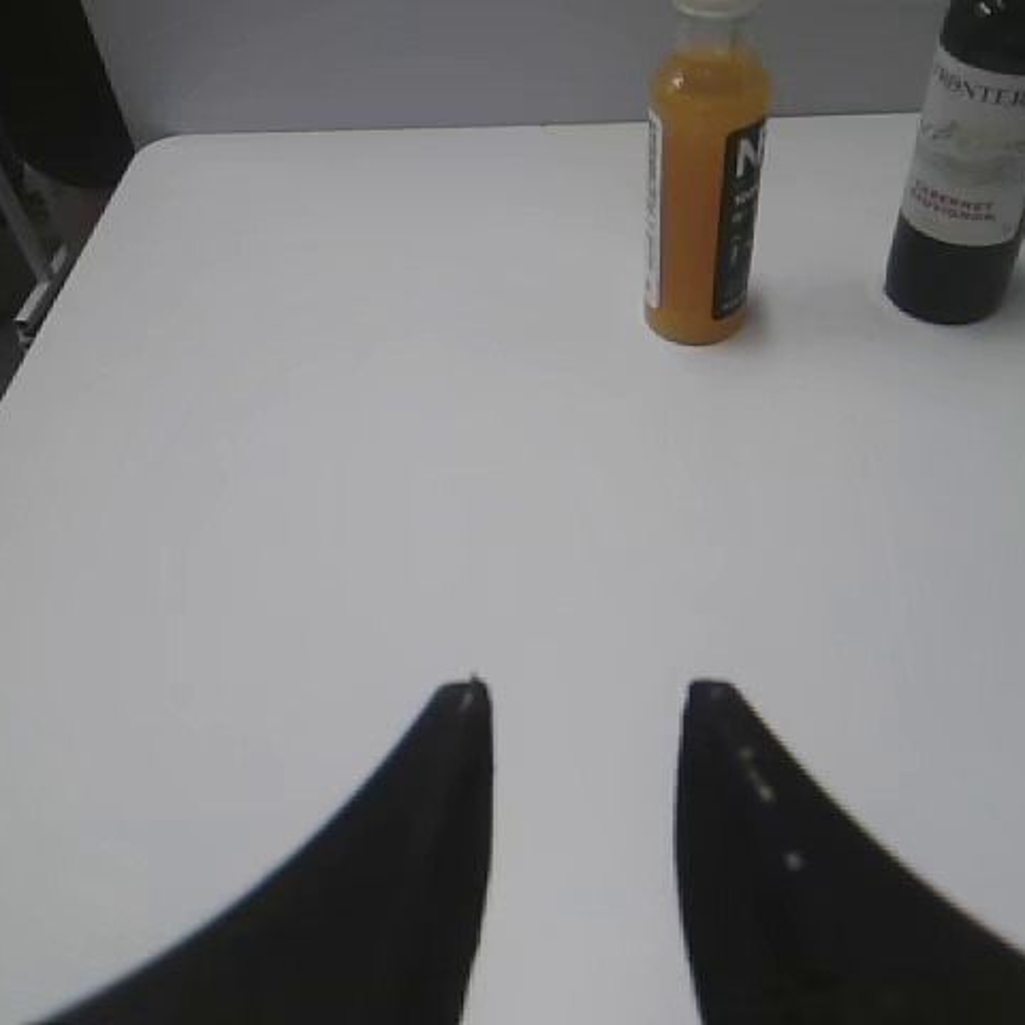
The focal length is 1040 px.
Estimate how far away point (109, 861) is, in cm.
33.1
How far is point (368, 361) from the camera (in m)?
0.499
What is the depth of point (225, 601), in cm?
40.0
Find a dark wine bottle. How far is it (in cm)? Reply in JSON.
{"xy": [989, 159], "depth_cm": 44.7}
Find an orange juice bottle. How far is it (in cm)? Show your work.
Position in the image: (710, 180)
Endpoints: (648, 168), (761, 175)
Span in pixels = sqrt((761 - 648)^2 + (175 - 168)^2) = 113 px
True span ≈ 4.9 cm
Depth = focal length * true span / span in pixels = 1040 * 4.9 / 113 = 45.1 cm
